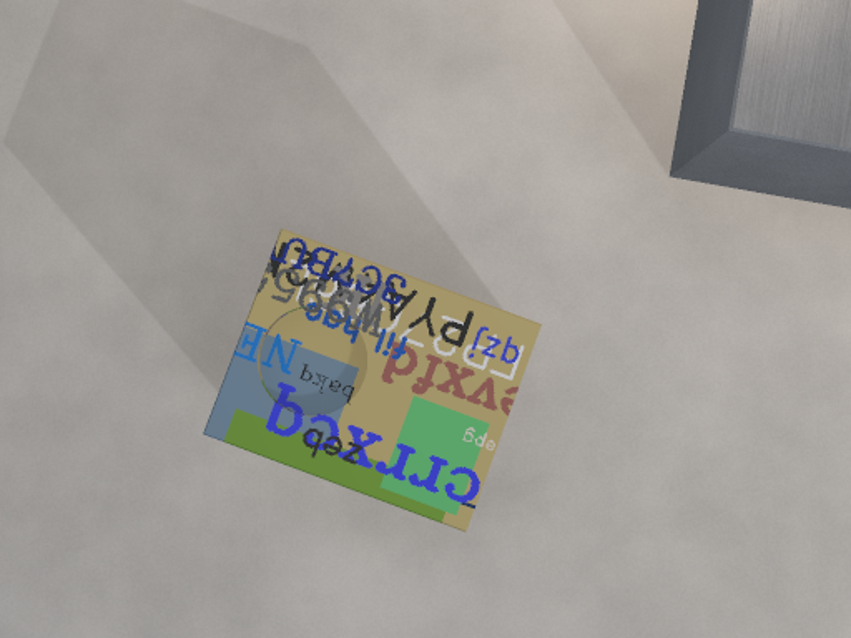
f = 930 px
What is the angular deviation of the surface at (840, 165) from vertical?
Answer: 0°.
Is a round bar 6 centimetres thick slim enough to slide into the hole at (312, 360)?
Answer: Nope.
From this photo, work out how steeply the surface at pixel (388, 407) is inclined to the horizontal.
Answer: 0°.
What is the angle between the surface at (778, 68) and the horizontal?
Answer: 0°.
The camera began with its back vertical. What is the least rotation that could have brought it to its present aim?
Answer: 87°.
